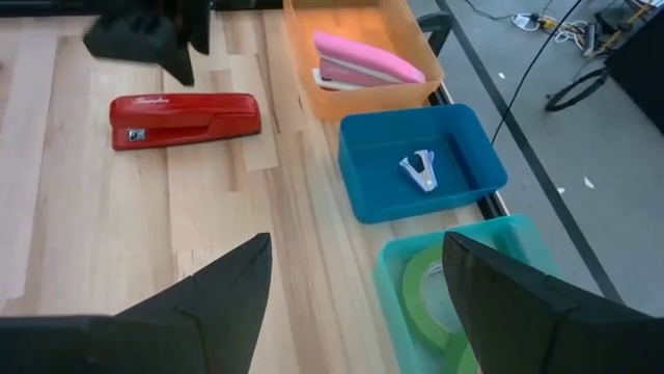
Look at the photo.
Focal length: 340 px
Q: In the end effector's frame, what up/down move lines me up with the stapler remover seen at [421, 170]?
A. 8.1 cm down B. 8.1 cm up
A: A
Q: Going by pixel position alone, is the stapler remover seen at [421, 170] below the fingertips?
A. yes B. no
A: B
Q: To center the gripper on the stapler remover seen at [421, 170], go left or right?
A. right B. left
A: A
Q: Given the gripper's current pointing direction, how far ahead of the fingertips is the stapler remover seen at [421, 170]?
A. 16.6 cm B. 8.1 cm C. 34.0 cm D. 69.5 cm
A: C
